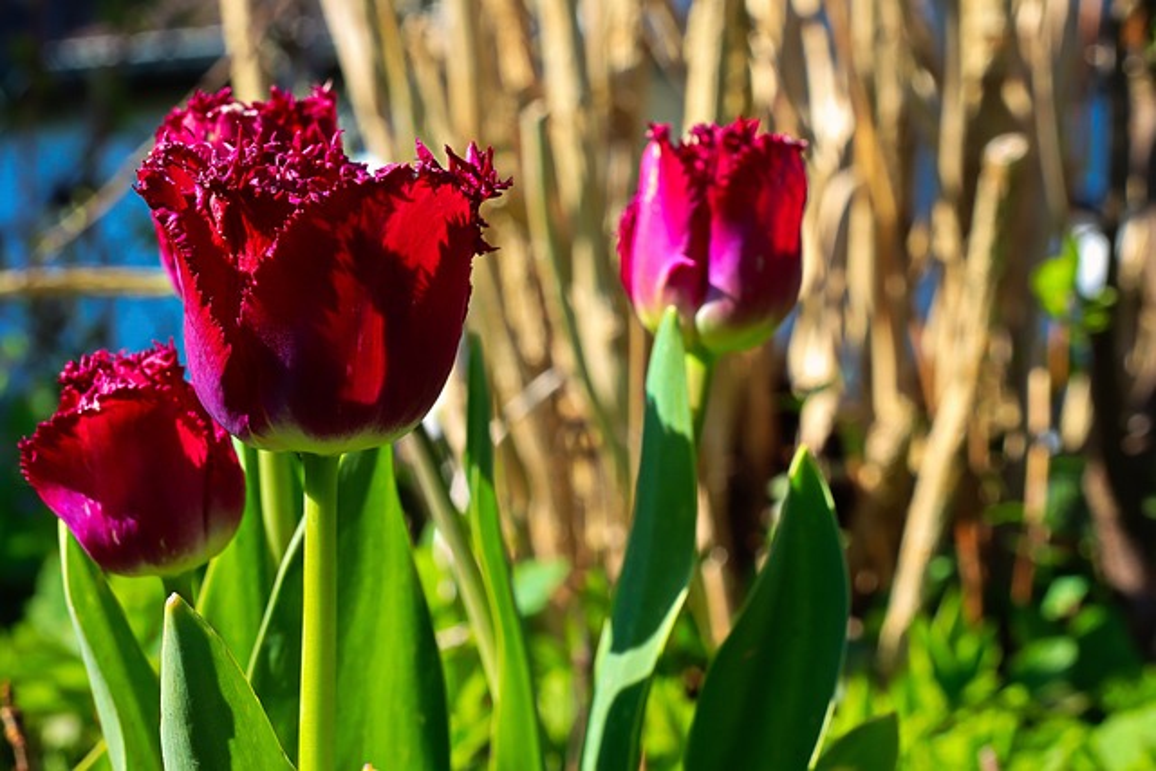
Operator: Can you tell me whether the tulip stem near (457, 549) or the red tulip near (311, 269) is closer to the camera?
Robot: Out of the tulip stem near (457, 549) and the red tulip near (311, 269), closest to the camera is the red tulip.
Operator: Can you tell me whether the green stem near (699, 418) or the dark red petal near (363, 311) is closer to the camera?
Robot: Out of the green stem near (699, 418) and the dark red petal near (363, 311), closest to the camera is the dark red petal.
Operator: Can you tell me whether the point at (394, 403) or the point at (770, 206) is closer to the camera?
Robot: Out of the point at (394, 403) and the point at (770, 206), closest to the camera is the point at (394, 403).
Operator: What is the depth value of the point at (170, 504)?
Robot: In this image, the depth of the point at (170, 504) is roughly 541 millimetres.
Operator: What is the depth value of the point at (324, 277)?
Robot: The estimated depth of the point at (324, 277) from the camera is 485 millimetres.
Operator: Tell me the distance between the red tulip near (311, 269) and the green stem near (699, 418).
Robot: distance from the red tulip near (311, 269) to the green stem near (699, 418) is roughly 171 millimetres
